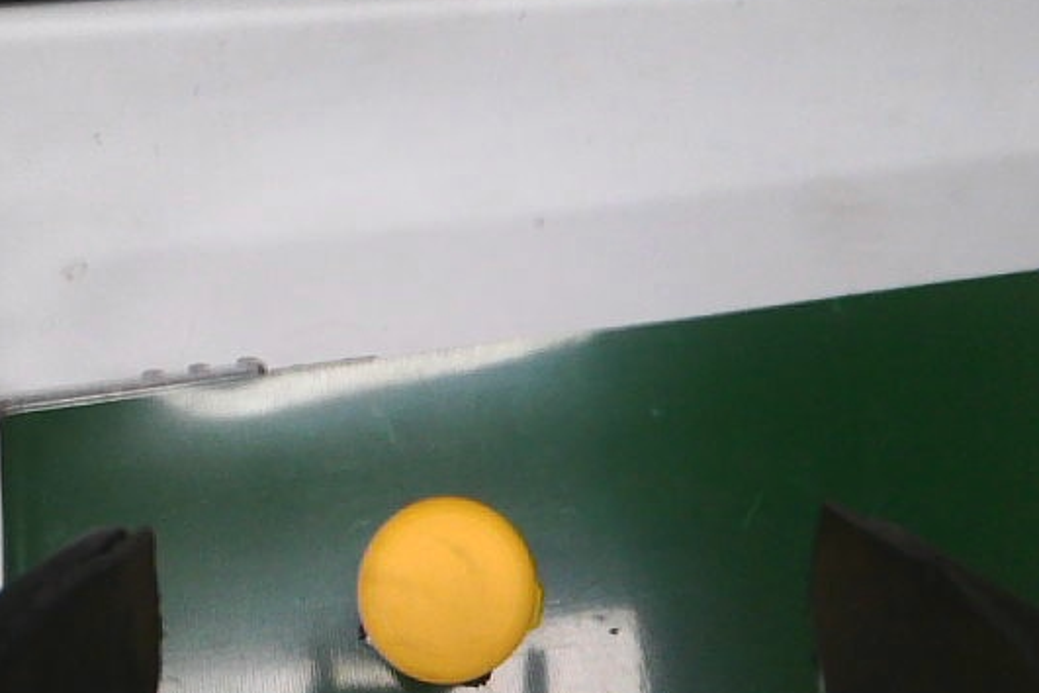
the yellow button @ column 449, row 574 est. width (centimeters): 3.7
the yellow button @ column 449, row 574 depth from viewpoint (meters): 0.192
